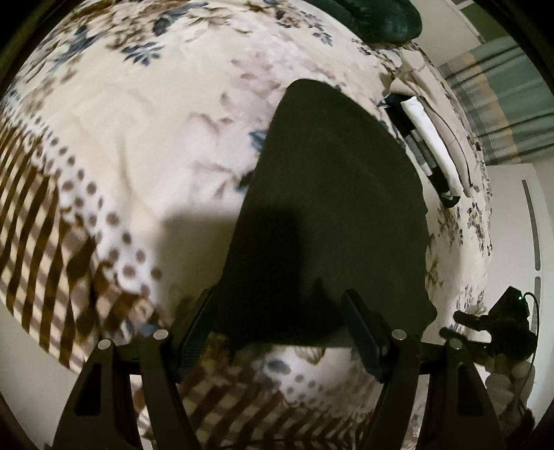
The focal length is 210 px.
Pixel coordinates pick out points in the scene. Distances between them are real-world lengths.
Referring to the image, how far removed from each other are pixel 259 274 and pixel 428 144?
1.384ft

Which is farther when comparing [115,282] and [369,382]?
[369,382]

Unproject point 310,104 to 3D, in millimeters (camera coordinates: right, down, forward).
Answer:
(36, -148, 203)

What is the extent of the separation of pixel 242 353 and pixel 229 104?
254 millimetres

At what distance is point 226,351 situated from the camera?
0.170m

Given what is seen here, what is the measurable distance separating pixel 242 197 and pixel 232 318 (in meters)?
0.106

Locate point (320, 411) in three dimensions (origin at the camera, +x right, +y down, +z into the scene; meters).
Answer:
(0.055, 0.230, 0.201)

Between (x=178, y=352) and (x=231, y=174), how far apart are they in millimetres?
160

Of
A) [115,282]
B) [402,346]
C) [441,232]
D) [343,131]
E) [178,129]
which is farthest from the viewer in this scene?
[441,232]

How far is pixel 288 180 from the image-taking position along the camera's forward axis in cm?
18.3

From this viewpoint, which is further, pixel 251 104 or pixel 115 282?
pixel 251 104

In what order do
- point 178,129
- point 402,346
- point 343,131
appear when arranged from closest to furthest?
point 402,346
point 178,129
point 343,131

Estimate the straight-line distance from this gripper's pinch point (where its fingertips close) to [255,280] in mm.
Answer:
35

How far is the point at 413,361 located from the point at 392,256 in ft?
0.694

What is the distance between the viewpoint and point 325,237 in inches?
7.50

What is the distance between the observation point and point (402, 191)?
10.24 inches

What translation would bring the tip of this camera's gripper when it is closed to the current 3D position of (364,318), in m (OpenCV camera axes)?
(0.038, 0.002, -0.048)

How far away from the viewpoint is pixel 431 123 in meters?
0.298

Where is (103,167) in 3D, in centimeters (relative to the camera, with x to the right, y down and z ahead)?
(-15.6, -6.1, 13.4)

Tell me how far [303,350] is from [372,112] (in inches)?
15.37

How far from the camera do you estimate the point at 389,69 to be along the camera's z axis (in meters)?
0.379

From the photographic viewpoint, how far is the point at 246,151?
19.6cm

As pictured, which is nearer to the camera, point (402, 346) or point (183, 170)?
point (402, 346)

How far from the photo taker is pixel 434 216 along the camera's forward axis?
37.3cm

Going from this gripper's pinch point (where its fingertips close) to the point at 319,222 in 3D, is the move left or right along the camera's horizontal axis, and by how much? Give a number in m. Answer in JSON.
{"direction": "right", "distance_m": 0.038}

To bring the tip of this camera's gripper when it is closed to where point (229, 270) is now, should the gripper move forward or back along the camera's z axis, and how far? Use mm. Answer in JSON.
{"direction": "forward", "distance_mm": 25}

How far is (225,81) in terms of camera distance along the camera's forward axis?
0.192m
